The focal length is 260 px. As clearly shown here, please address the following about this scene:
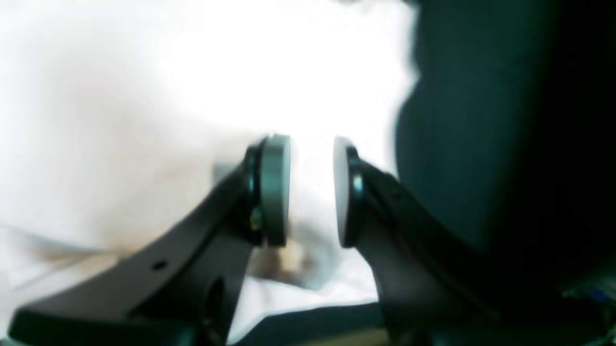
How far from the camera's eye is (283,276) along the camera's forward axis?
190 mm

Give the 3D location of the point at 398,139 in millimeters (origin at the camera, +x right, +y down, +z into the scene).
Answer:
(66, -25, 195)

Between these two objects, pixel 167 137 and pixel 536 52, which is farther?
pixel 536 52

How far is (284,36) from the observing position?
0.154 meters

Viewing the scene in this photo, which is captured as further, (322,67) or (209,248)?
(322,67)

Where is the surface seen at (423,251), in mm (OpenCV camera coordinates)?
(26, 18, 61)

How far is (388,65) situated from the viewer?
0.177 metres

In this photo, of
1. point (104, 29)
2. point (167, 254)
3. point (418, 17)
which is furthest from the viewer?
point (418, 17)

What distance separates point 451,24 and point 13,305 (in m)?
0.327

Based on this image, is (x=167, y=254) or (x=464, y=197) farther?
(x=464, y=197)

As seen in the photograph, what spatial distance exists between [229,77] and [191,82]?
21 millimetres

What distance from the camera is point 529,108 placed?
0.753 ft

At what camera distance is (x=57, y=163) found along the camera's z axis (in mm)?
133

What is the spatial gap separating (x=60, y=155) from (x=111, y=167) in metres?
0.022

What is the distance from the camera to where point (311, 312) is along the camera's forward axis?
20.7cm

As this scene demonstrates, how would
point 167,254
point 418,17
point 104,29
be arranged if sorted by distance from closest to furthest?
point 167,254 → point 104,29 → point 418,17

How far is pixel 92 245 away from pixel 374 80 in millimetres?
197

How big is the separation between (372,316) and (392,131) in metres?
0.158

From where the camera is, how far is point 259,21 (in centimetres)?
14.9

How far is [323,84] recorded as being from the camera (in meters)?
0.166

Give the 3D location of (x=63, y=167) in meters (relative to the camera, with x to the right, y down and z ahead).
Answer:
(-0.126, -0.003, 0.134)

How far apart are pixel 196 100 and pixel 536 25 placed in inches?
10.69

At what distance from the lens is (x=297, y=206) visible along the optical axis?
0.180m
